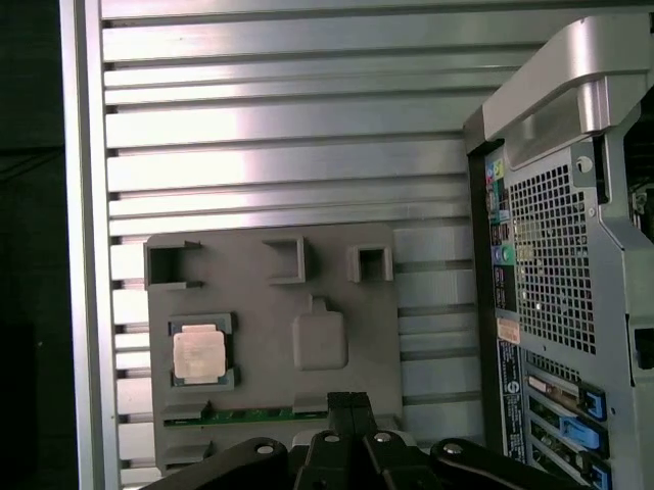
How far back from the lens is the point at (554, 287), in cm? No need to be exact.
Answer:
26 centimetres
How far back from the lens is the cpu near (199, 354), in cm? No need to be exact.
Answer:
34 centimetres
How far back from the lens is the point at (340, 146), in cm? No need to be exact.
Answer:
37 centimetres
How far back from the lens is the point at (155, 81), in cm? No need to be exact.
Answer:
37 centimetres
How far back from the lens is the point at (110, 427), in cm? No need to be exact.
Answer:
36 centimetres
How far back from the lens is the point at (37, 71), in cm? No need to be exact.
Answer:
122 centimetres
